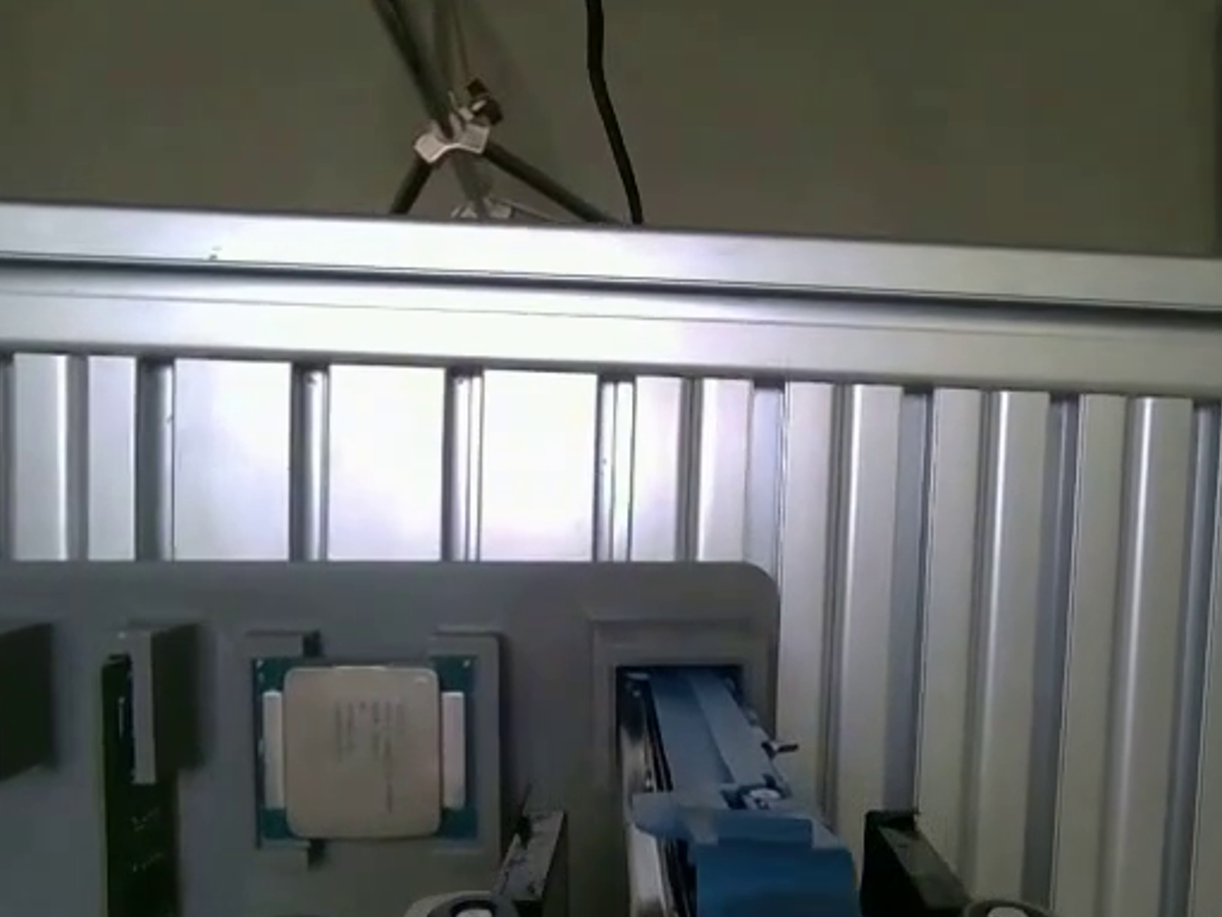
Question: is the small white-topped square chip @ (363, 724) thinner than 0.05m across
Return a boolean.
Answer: True

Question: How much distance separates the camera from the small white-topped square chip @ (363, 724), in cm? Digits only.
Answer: 23.1

